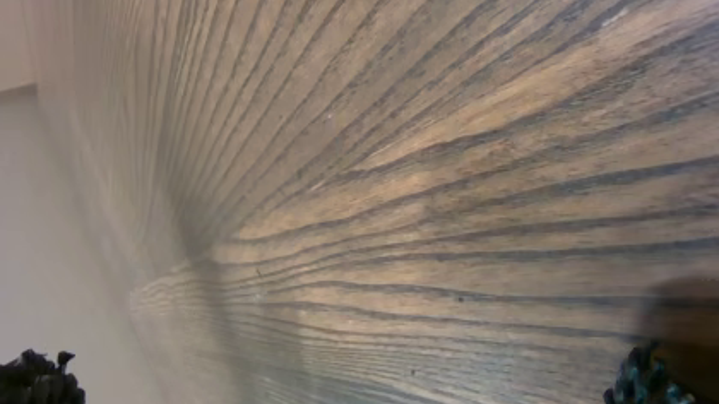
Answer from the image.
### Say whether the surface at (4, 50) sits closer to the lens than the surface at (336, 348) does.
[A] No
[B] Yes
[A]

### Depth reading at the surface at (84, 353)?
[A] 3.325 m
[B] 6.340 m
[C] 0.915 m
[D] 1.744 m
[C]

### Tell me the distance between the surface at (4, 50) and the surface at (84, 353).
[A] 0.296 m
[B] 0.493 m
[B]

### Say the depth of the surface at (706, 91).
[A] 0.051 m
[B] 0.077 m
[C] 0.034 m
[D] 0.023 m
[B]

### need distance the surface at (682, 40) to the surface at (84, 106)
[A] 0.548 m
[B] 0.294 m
[A]

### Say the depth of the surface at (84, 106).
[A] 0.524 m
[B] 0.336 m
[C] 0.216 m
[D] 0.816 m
[A]

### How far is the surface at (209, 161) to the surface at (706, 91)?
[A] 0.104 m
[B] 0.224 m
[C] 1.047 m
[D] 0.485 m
[B]

